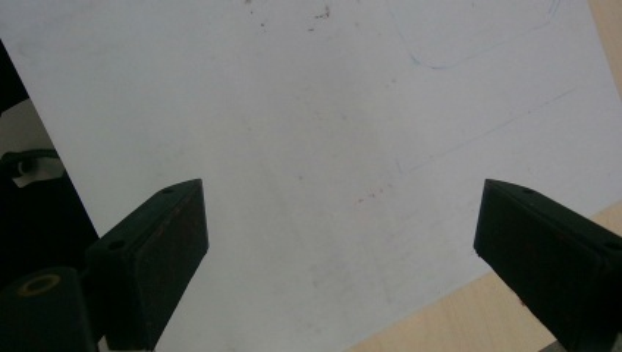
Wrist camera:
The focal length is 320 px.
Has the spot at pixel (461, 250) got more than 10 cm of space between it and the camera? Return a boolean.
True

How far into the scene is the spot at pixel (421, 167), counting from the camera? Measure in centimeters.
29.1

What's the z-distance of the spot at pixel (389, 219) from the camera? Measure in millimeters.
285

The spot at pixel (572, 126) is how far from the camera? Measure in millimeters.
318

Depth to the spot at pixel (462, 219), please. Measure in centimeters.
29.7

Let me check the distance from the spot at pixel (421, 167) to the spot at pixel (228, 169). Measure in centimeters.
17.2

